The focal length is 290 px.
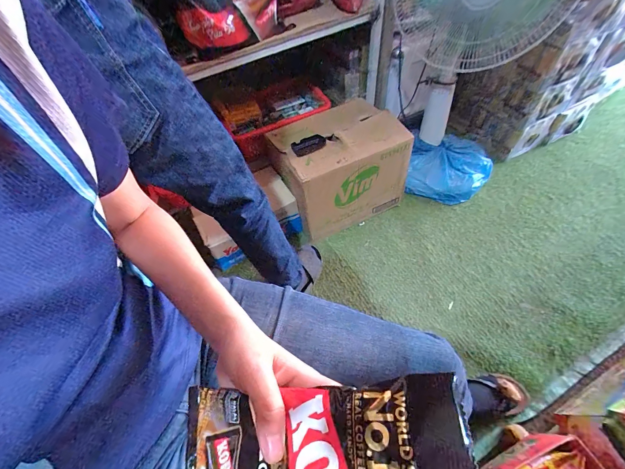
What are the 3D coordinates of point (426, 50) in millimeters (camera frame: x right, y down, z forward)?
(411, -665, 1051)

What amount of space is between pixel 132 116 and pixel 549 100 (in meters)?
1.385

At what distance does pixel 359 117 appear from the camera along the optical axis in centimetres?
101.5

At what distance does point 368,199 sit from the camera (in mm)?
1062

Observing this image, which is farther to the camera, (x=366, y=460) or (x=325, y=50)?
(x=325, y=50)

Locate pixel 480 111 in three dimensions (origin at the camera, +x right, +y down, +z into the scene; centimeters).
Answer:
(68.9, -50.3, 119.6)

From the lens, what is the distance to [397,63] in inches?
41.30

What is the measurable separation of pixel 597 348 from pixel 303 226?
927mm

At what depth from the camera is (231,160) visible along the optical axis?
1.751 feet

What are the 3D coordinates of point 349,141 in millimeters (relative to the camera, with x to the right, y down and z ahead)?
(116, -292, 919)

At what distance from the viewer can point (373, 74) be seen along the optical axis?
109.8 centimetres

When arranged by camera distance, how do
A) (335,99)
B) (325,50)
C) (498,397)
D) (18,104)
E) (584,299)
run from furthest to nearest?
1. (335,99)
2. (325,50)
3. (584,299)
4. (498,397)
5. (18,104)

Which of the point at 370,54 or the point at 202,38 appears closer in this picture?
the point at 202,38

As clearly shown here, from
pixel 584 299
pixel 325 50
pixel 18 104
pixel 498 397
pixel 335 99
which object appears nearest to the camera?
pixel 18 104

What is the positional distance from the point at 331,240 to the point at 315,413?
915 mm

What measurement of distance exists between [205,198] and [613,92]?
6.739 feet

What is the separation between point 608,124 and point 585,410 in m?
1.413

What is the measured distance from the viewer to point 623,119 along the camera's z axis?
133.6 cm

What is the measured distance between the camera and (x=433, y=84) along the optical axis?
1.038 meters

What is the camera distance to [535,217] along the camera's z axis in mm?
1091

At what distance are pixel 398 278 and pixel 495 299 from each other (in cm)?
30.2

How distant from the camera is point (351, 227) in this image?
43.88 inches

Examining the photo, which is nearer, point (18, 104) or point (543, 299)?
point (18, 104)
